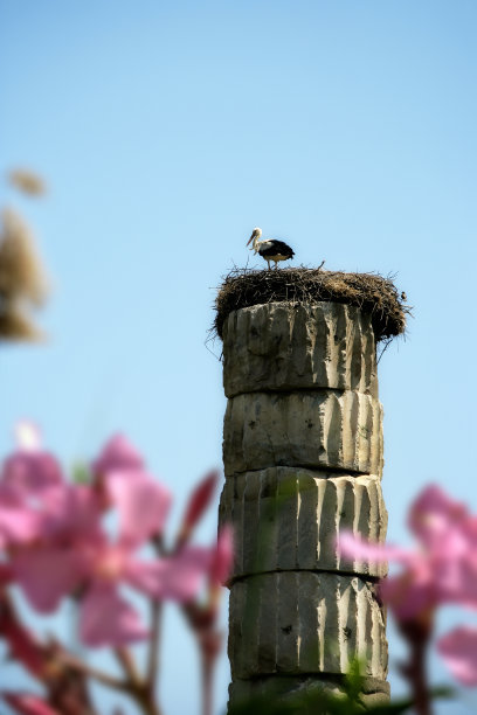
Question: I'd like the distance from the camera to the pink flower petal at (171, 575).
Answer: 0.443 m

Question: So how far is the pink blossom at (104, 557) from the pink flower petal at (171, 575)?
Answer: 0.018 m

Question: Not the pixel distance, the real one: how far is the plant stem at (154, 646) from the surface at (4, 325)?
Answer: 0.093 m

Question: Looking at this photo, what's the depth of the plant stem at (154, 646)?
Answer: 0.447 m

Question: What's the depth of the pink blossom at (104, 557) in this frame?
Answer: 0.446 m

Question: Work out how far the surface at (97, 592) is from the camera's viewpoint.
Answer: 0.444 m

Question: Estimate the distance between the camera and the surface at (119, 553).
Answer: 0.446 m

